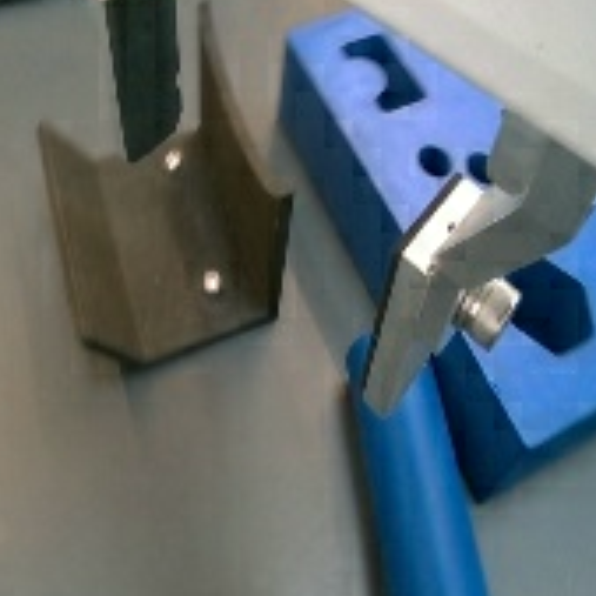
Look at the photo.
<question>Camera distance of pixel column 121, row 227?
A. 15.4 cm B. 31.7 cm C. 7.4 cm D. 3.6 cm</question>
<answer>B</answer>
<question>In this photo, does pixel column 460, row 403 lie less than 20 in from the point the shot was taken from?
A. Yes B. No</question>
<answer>A</answer>
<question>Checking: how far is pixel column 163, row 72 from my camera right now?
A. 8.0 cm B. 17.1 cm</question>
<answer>B</answer>
